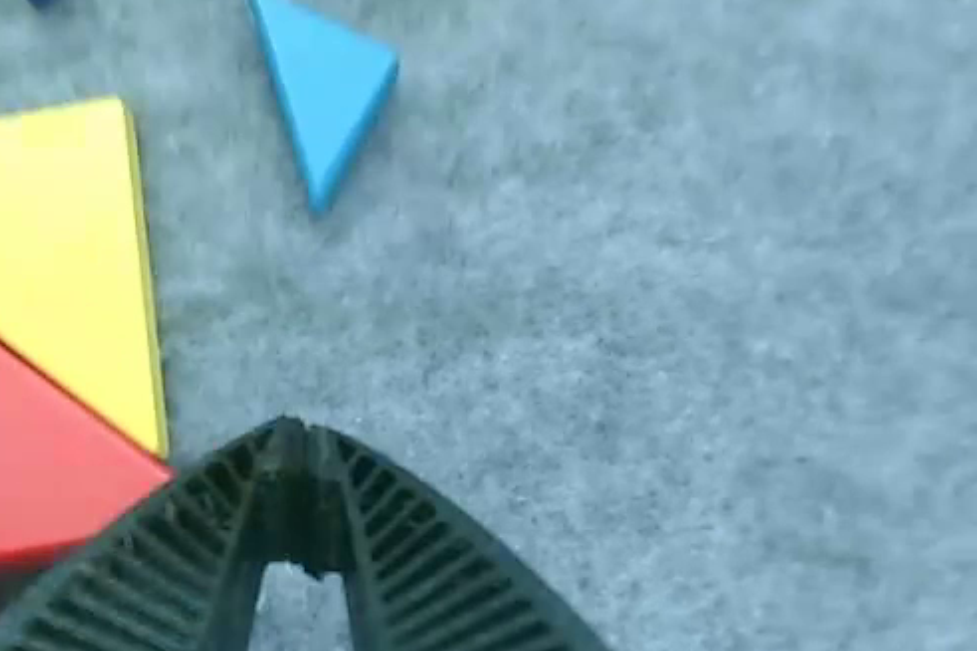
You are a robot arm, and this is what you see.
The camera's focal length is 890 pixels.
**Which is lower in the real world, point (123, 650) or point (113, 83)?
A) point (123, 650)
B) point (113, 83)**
B

